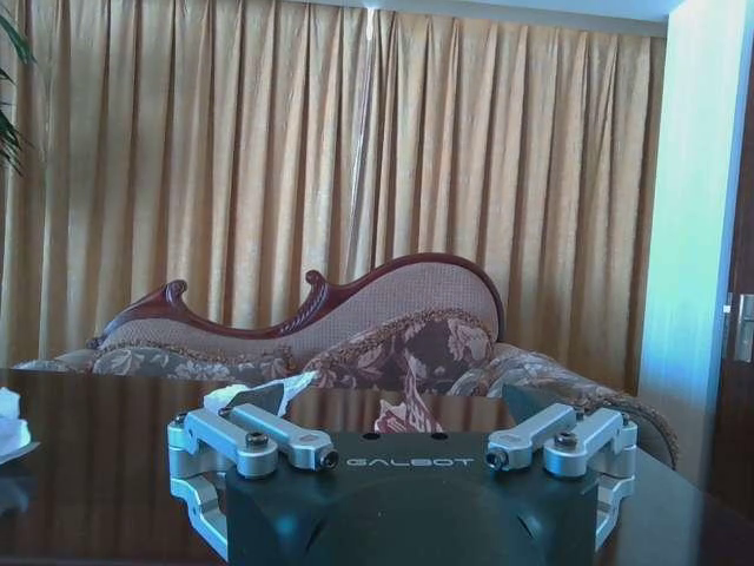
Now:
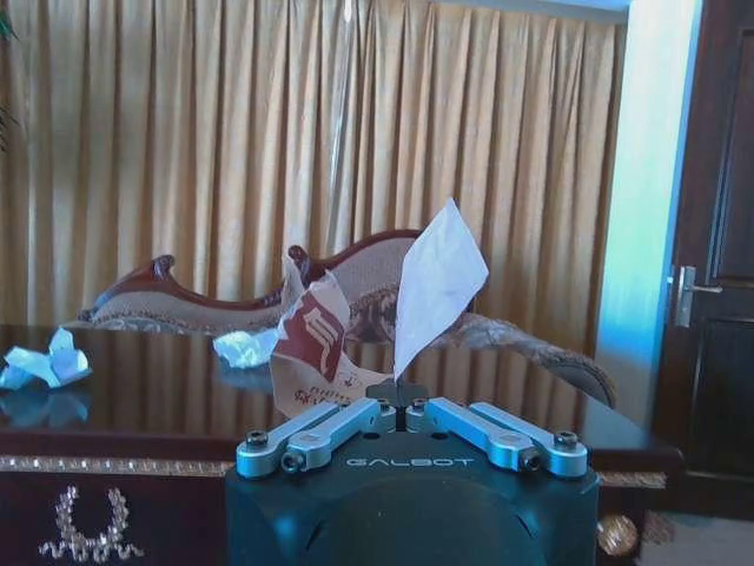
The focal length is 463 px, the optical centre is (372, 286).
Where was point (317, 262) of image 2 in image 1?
[336, 288]
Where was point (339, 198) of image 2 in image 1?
[360, 220]
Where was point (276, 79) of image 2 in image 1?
[295, 99]
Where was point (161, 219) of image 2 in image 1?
[177, 243]
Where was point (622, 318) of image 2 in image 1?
[669, 350]
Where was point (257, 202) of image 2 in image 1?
[274, 224]
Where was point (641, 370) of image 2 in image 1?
[693, 410]
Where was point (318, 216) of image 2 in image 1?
[338, 239]
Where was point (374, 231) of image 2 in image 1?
[396, 255]
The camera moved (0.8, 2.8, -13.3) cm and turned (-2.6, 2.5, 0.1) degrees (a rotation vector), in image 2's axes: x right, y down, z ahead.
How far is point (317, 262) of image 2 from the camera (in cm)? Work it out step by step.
Match in image 1: (336, 288)
Lens distortion: small
Without the rotation = (336, 288) rotated by (2.6, -2.5, -0.1) degrees = (316, 267)
Disparity in y = 267 - 262 = 5 px, too small to triangulate
Estimated depth ≈ 206.7 cm
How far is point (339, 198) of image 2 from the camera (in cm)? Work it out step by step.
Match in image 1: (360, 220)
Lens distortion: small
Without the rotation = (360, 220) rotated by (2.6, -2.5, -0.1) degrees = (339, 198)
Disparity in x = 339 - 339 = 0 px, too small to triangulate
Estimated depth ≈ 253.8 cm
